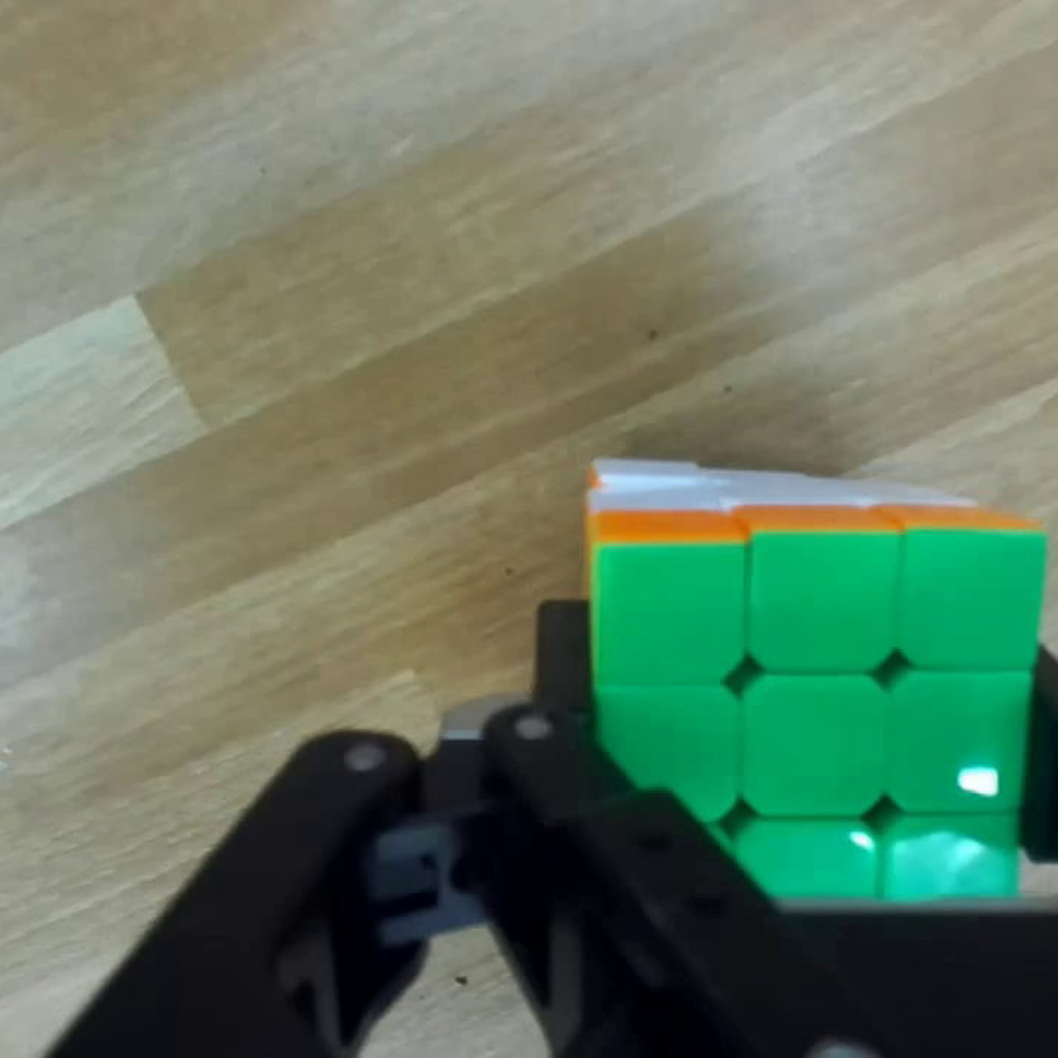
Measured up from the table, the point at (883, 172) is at 0.0 cm.
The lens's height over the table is 19.6 cm.
